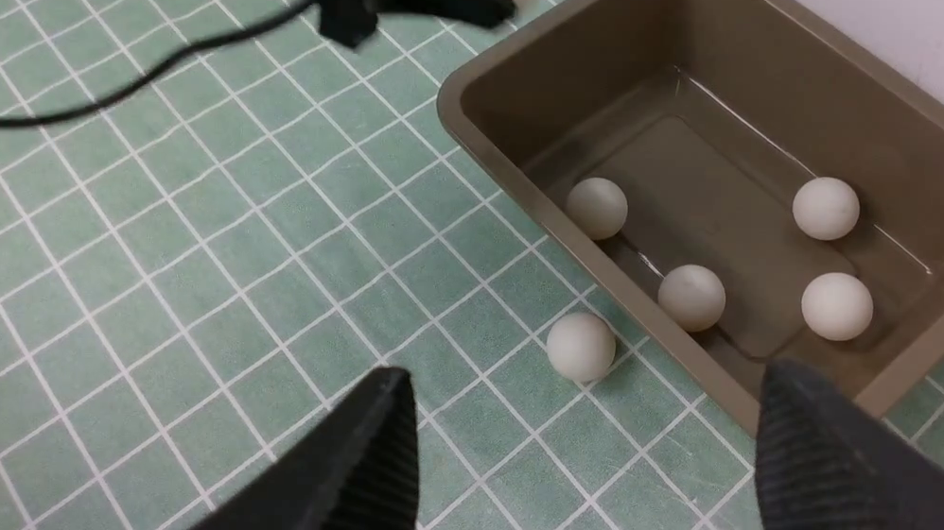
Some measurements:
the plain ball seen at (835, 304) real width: 1.5 inches
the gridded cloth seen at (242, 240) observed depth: 22.0 inches
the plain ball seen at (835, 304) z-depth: 19.5 inches
